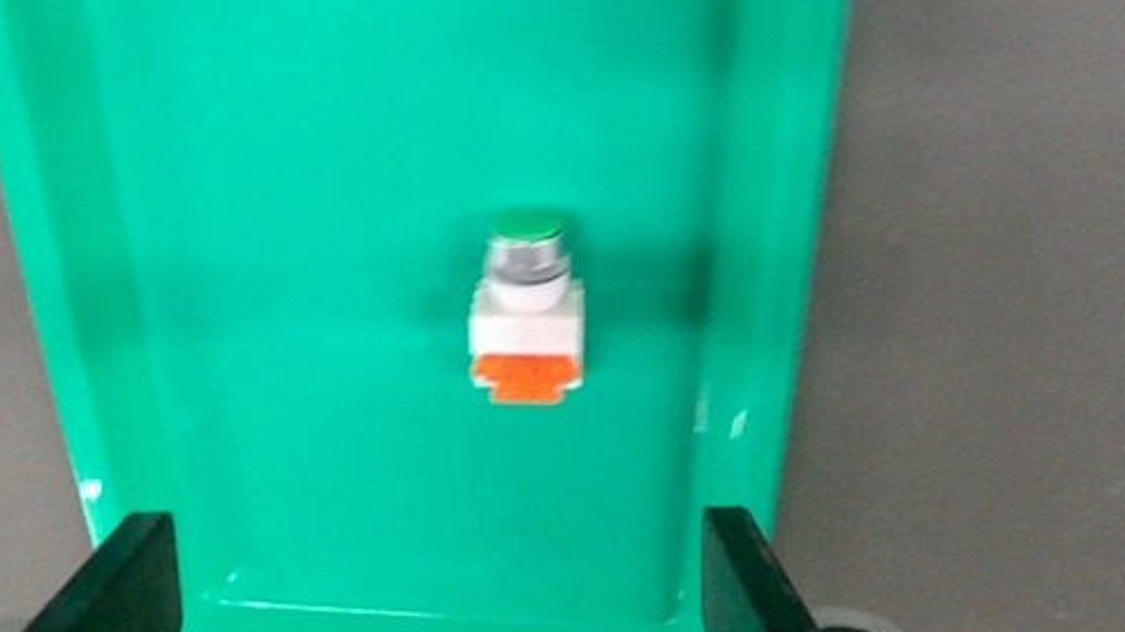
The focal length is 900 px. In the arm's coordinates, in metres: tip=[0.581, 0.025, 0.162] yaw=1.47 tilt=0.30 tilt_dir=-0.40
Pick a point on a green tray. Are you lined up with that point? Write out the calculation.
Green tray: at (274, 93)
Where the gripper would land: (507, 257)
Offset right in the image ≈ -0.081 m
Offset up in the image ≈ 0.050 m
Image right, in the arm's axes = (cos(yaw), sin(yaw)) = (cos(1.47), sin(1.47)) = (0.101, 0.995)
Image up, in the arm's axes = (-sin(yaw), cos(yaw)) = (-0.995, 0.101)
Move = offset right × image right + offset up × image up = -0.081 × (0.101, 0.995) + 0.050 × (-0.995, 0.101) = (-0.058, -0.076) m
Goal = tip + move = (0.581, 0.025) + (-0.058, -0.076) = (0.523, -0.051) m
Distance to move = √((-0.058)² + (-0.076)²) = 0.096 m
Lined up (within 0.02 m)? 0.096 ≥ 0.02, so no
